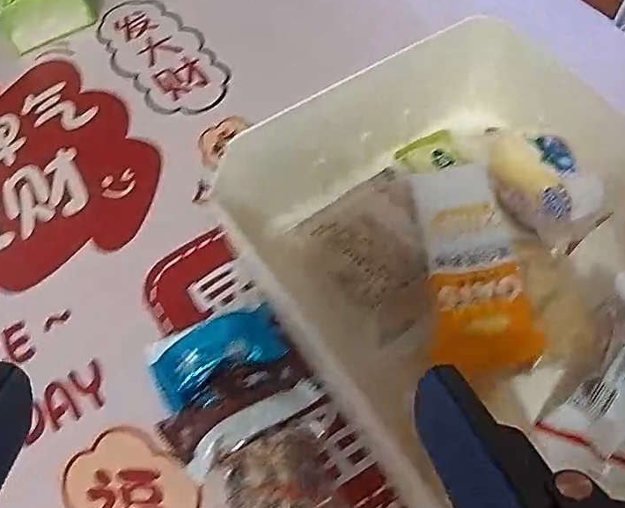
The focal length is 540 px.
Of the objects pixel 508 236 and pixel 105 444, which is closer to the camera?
pixel 508 236

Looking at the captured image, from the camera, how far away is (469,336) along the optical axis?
233 millimetres

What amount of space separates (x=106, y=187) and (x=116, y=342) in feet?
0.434

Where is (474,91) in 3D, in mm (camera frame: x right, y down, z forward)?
(127, -121, 389)

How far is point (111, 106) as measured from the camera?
17.35 inches

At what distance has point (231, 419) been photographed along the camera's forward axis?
10.77 inches

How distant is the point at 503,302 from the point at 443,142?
0.570 ft

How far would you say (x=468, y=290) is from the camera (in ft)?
0.797

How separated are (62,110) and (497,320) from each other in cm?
40.8

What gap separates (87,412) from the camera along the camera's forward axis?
0.992 feet

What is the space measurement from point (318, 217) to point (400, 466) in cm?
16.1

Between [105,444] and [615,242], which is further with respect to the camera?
[615,242]

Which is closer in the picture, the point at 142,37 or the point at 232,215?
the point at 232,215

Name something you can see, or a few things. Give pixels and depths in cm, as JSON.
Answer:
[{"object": "blue-and-brown snack packet", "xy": [230, 379], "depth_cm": 29.5}, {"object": "pink printed cloth", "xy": [10, 194], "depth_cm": 39.6}]

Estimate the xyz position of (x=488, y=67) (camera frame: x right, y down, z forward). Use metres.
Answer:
(0.134, -0.134, 0.369)

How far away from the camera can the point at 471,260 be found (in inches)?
9.99

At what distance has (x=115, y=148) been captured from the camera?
41.4cm

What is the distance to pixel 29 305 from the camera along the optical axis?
342 millimetres
